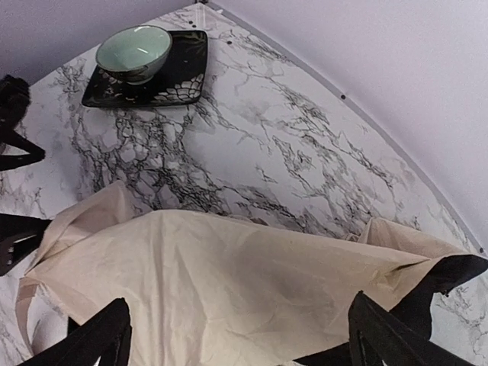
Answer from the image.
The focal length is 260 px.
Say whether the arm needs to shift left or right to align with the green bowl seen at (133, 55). left
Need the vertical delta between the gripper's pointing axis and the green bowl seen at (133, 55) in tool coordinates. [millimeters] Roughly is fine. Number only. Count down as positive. -109
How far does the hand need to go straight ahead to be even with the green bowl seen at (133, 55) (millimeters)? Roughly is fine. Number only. 370
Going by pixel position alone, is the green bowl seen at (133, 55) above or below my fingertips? above
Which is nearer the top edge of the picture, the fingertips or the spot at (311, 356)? the fingertips
